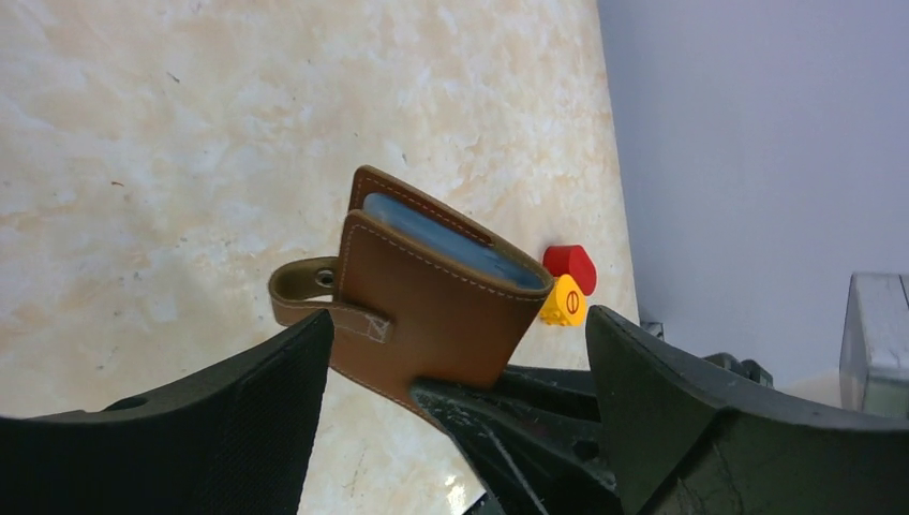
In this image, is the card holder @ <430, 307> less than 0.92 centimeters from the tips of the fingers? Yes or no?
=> no
